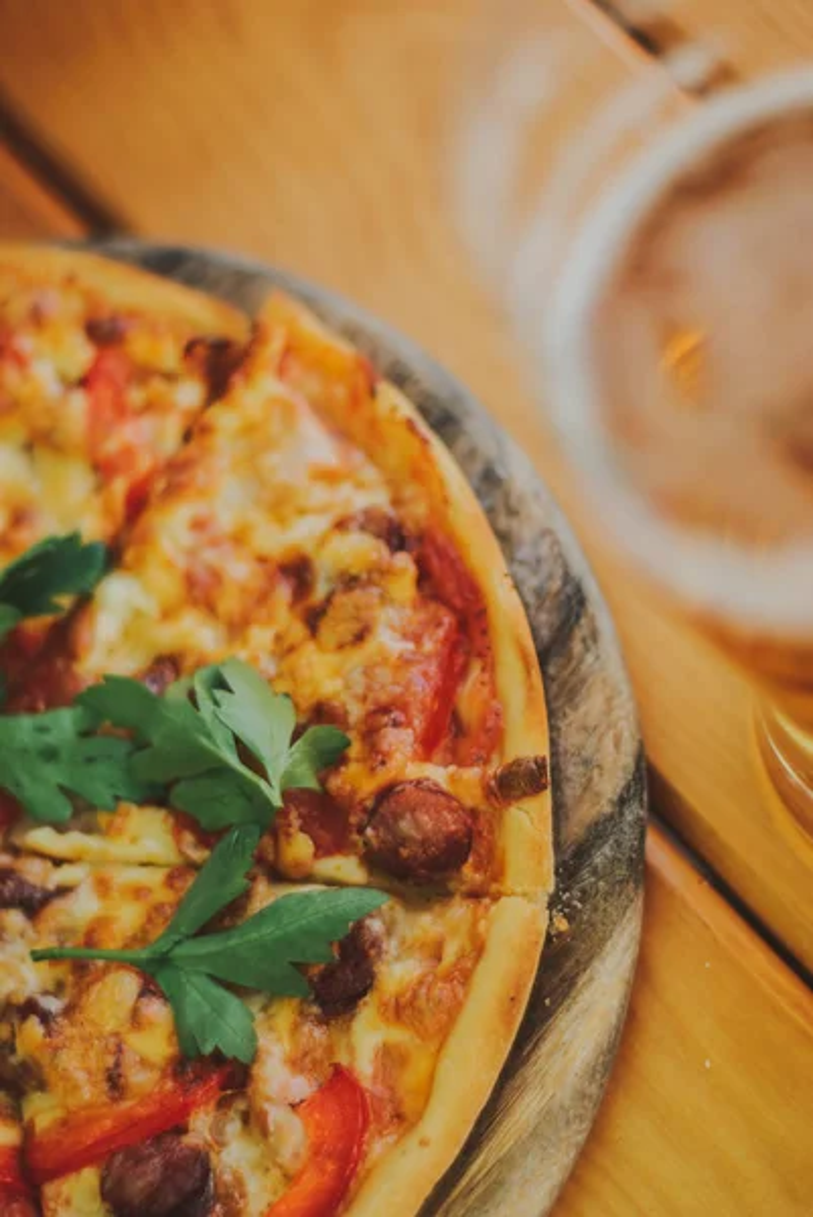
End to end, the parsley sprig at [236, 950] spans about 7.5 centimeters.
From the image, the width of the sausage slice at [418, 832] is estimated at 2.3 centimeters.
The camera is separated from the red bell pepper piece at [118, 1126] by 42.4 centimeters.
